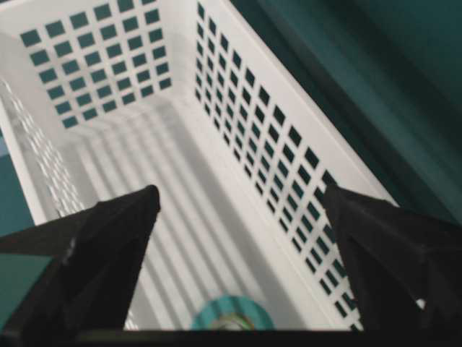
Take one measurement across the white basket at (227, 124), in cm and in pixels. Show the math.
Physical size ~ 15.7 cm
Edge pixels: (14, 164), (363, 164)
Size in the image = 363 - 14 = 349 px
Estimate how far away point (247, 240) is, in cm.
32.4
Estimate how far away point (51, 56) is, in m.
0.299
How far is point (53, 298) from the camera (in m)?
0.083
